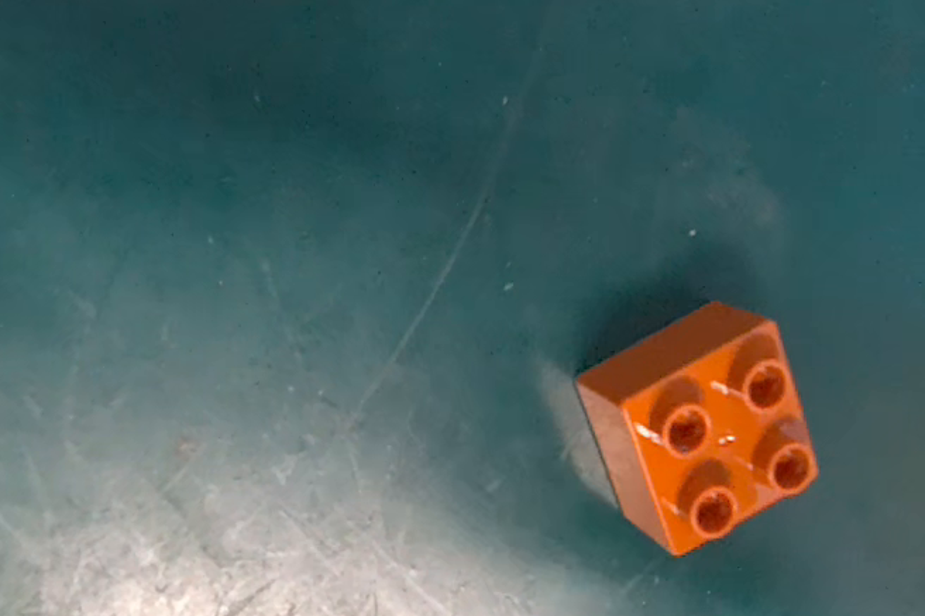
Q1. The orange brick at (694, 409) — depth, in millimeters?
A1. 162 mm

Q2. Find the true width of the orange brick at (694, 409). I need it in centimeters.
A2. 3.5 cm

